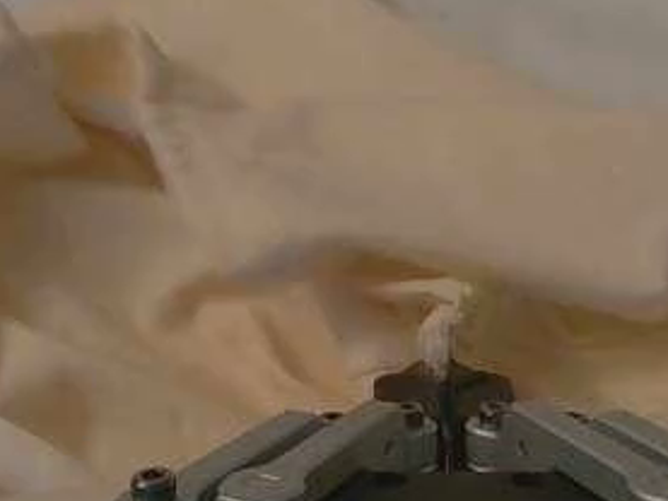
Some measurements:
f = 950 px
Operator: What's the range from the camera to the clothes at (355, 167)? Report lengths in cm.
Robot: 25.4cm.
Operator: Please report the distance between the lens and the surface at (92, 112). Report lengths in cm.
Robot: 30.2cm.
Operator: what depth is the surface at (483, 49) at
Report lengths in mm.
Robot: 350mm.
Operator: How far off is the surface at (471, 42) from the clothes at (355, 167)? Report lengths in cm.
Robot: 12.4cm.
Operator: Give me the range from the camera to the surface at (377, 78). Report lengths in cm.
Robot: 31.3cm.
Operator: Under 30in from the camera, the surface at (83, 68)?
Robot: Yes.
